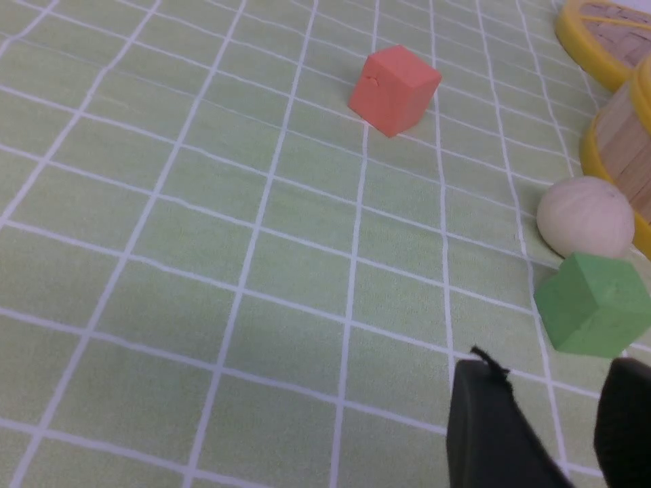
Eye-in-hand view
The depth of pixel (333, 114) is 14 in.
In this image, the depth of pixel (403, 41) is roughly 18 in.
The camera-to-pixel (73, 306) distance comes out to 9 in.
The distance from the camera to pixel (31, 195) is 10 in.
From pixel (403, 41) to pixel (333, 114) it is 5 in.
